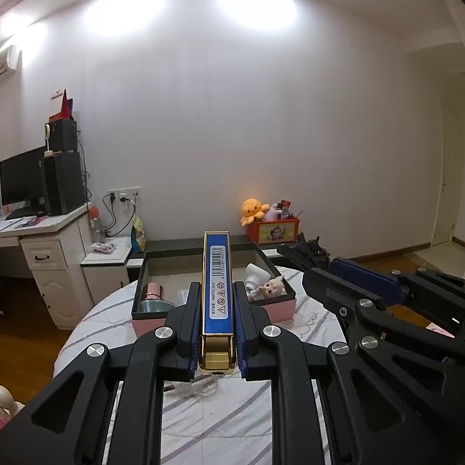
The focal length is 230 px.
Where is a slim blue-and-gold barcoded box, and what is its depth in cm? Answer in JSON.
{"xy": [218, 355], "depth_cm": 8.6}
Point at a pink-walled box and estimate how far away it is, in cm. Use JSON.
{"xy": [171, 269], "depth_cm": 53.8}
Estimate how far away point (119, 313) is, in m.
0.391
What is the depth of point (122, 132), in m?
1.301
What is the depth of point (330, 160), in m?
1.524
